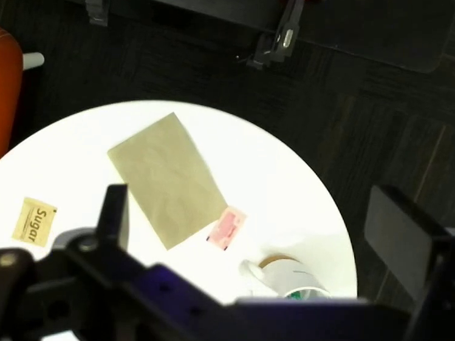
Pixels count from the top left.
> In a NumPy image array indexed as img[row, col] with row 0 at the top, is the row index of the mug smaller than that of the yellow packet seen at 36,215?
no
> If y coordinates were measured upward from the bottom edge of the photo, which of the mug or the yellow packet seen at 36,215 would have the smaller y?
the mug
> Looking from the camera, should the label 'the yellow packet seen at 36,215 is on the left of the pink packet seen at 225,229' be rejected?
no
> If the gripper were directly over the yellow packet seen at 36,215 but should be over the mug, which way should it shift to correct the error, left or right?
right
